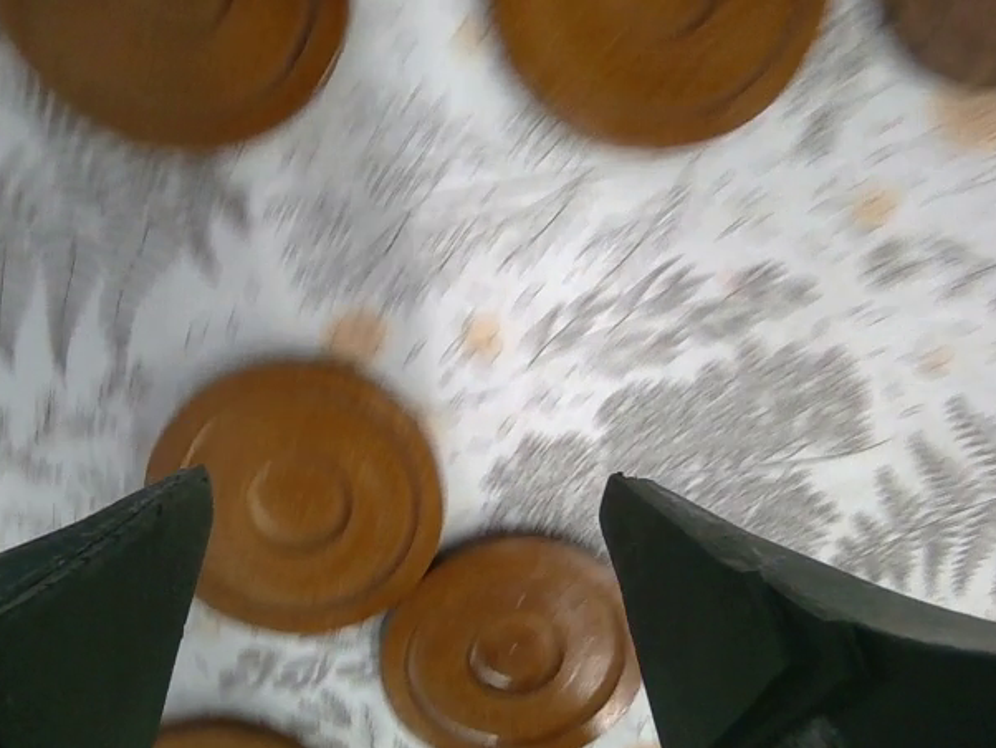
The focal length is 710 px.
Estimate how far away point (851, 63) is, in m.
0.234
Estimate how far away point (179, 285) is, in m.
0.245
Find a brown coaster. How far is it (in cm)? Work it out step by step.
Location: (310, 447)
Opposite edges: (247, 370), (358, 621)
Apparent size = sqrt((358 - 247)**2 + (621 - 370)**2) = 274 px
Real size ~ 10.7 cm
Distance from the camera = focal length * real size / apparent size = 710 * 10.7 / 274 = 27.7 cm
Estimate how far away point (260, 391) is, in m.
0.249
